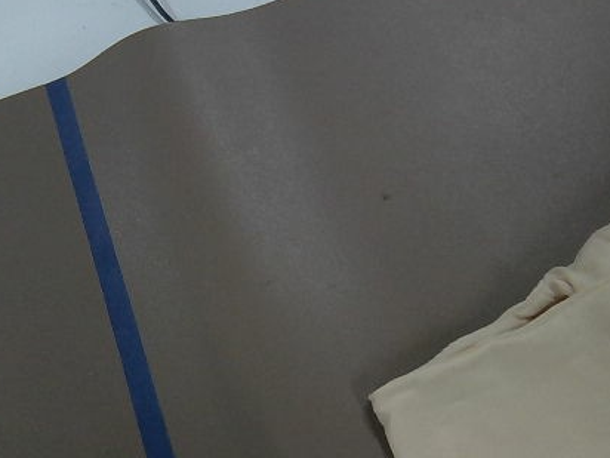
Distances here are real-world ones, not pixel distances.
- straight-line distance the spot at pixel x=15, y=252 to the spot at pixel x=280, y=341: 12.3cm
- the spot at pixel x=15, y=252 z distance from camera: 29.9cm
- the spot at pixel x=280, y=341 distance from viewpoint: 27.4cm
- distance from camera to the spot at pixel x=468, y=175: 29.4cm
- the spot at pixel x=64, y=171–the spot at pixel x=375, y=145 distance: 14.0cm
